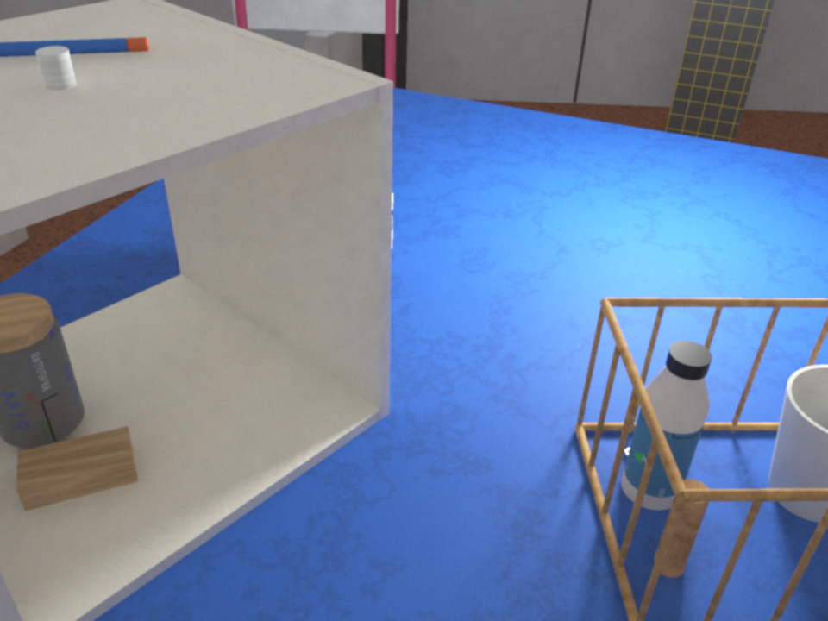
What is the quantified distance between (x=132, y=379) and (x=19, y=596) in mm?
228

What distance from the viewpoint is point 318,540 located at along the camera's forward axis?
0.59 meters

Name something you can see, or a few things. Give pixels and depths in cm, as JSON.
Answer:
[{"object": "bottle", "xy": [676, 419], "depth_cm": 56.6}]

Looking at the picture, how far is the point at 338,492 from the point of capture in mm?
629

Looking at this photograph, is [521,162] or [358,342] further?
[521,162]

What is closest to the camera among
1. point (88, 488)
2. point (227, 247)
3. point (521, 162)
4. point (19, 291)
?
point (88, 488)

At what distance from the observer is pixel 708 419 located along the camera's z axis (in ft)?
2.33

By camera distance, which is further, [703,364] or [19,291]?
[19,291]

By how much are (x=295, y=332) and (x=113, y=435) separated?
190 millimetres

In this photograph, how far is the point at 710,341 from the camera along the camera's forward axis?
25.04 inches

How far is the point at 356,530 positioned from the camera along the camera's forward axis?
1.963ft

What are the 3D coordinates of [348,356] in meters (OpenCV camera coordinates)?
(-0.058, 0.041, 0.692)

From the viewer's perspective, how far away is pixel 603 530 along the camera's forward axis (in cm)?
60.5

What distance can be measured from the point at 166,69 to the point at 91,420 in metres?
0.32

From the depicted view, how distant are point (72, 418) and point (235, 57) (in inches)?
12.91

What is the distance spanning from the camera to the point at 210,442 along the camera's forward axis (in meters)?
0.66

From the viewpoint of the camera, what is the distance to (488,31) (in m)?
3.18

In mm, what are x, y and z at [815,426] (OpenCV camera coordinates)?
(293, 85, 564)
